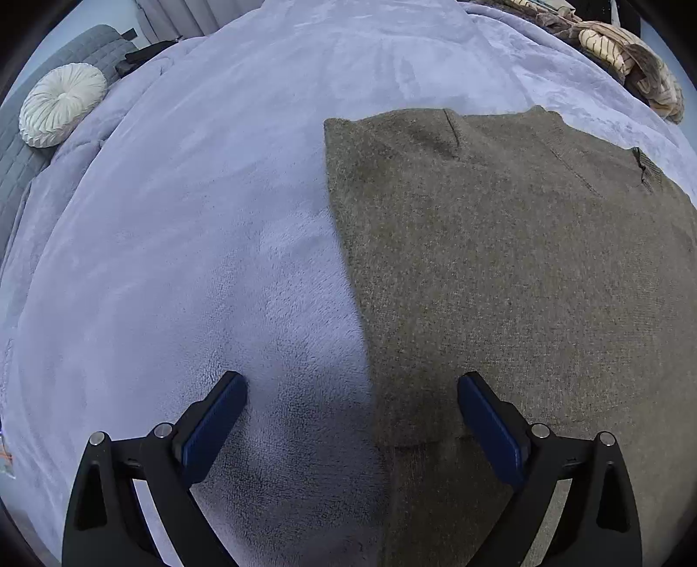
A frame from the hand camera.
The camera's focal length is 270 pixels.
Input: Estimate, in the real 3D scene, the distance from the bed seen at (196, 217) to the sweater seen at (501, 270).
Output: 0.169 m
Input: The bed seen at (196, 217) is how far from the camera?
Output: 0.134 m
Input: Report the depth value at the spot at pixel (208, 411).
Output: 0.078 m
